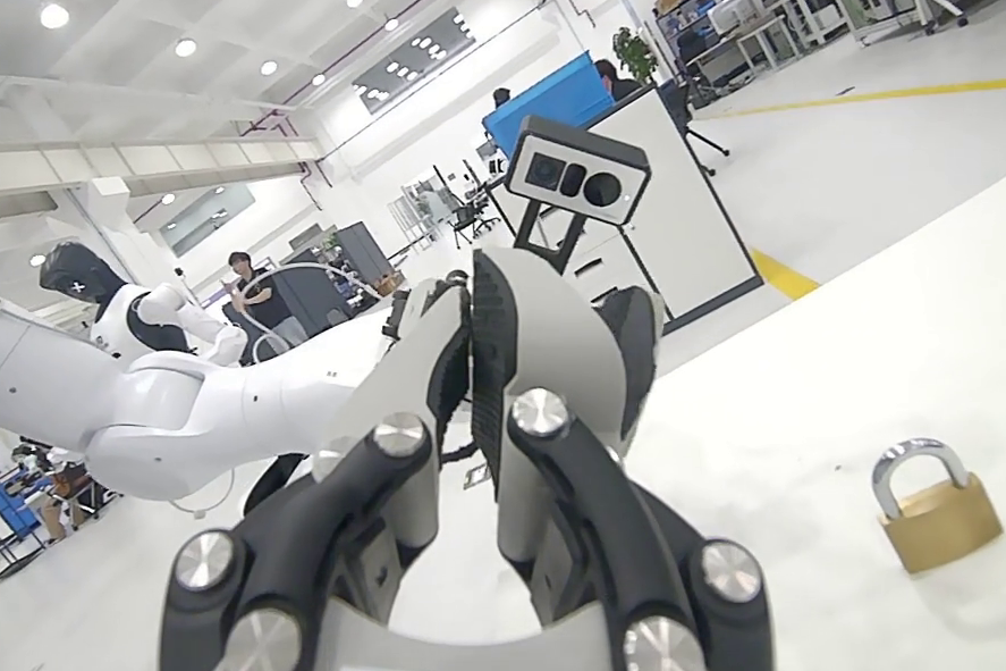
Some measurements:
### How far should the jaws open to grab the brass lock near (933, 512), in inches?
Measured across, the brass lock near (933, 512) comes to 1.8 in.

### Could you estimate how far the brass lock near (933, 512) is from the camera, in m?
Looking through the camera, the brass lock near (933, 512) is about 0.221 m away.

